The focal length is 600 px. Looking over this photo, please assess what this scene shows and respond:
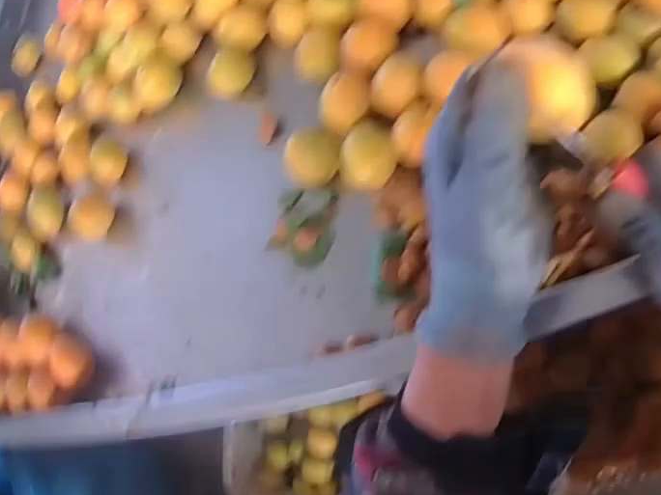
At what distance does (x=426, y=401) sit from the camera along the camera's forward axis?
0.288m

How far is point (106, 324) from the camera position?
59.5cm

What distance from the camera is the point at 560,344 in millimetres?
602

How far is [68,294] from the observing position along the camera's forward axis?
63.5cm

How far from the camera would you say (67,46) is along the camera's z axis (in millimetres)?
658

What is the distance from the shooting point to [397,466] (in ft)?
0.963

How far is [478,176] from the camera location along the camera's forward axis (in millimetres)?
245
